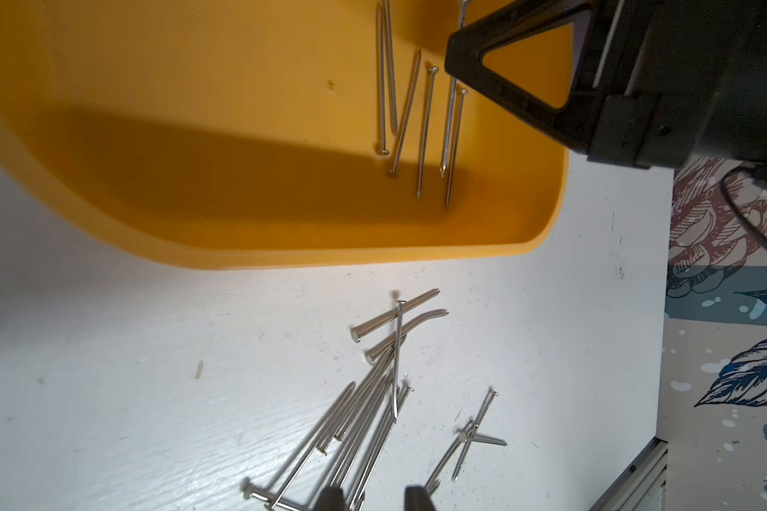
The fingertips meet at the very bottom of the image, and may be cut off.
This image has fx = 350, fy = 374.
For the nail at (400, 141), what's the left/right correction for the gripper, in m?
right by 0.013 m
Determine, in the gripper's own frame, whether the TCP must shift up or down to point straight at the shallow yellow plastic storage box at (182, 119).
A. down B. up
B
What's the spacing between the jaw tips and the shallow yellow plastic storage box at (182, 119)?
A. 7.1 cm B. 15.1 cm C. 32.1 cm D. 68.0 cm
B
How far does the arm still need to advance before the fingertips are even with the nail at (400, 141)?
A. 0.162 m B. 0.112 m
A
